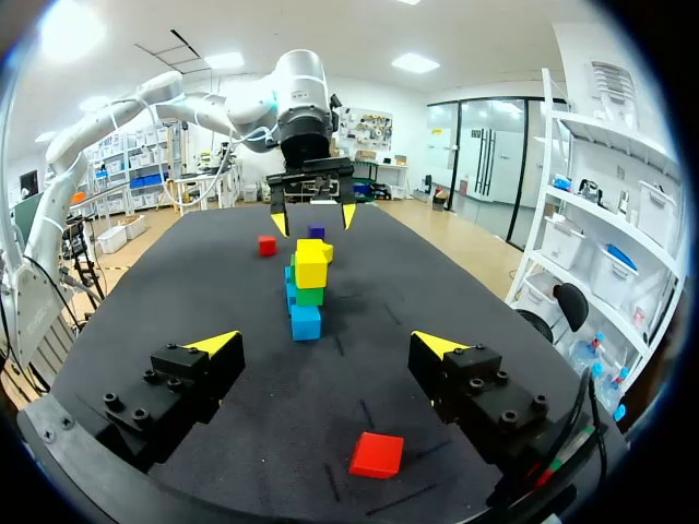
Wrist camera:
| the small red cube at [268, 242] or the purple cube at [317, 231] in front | the small red cube |
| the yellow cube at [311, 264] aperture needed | 3 cm |
